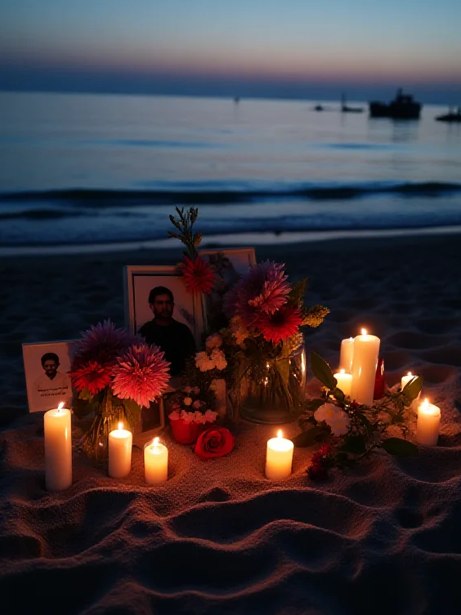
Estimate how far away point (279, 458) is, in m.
2.113
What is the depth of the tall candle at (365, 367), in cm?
251.8
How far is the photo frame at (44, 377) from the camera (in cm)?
221.7
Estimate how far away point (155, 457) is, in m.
2.084
